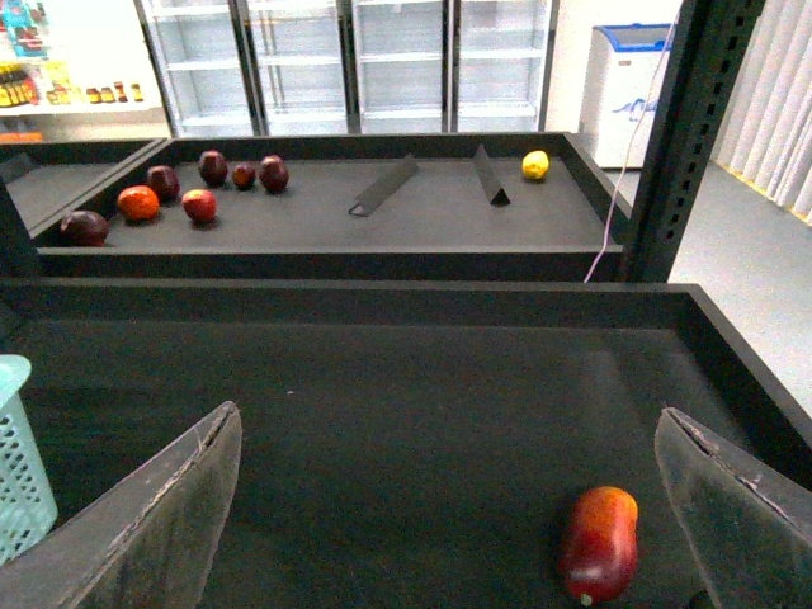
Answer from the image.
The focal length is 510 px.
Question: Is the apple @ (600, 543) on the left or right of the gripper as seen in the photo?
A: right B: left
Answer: A: right

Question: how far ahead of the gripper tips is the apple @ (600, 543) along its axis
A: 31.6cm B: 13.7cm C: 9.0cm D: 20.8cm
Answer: D: 20.8cm

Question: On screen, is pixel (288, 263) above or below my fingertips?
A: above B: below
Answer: A: above

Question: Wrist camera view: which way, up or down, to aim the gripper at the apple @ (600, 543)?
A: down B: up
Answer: A: down

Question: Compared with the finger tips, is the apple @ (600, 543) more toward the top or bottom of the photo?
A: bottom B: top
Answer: A: bottom

